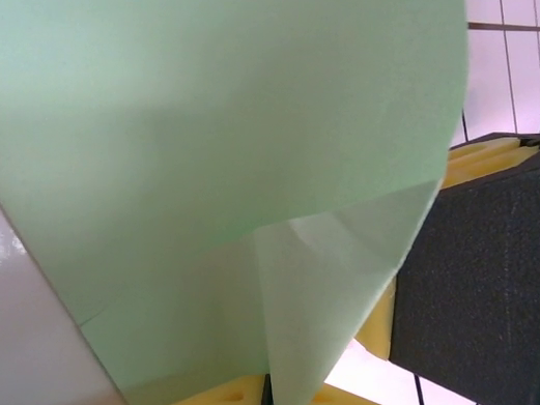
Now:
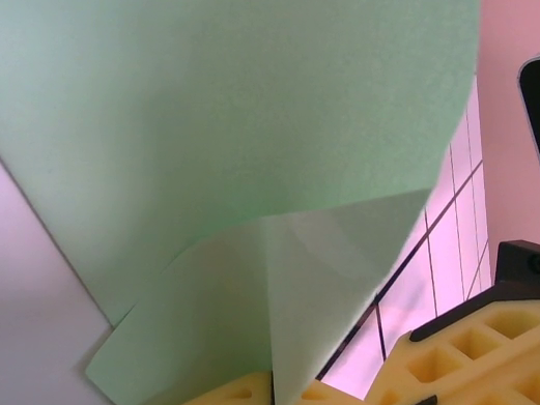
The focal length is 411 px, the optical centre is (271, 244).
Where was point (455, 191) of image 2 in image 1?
hidden
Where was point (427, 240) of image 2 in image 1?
hidden
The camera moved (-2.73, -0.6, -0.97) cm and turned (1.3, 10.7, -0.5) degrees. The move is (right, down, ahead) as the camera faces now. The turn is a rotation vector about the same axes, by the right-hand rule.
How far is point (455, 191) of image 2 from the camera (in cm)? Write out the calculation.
Same point in image 1: hidden, so can't triangulate
Estimated depth ≈ 34.2 cm
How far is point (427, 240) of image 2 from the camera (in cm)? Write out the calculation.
Same point in image 1: hidden, so can't triangulate
Estimated depth ≈ 26.0 cm
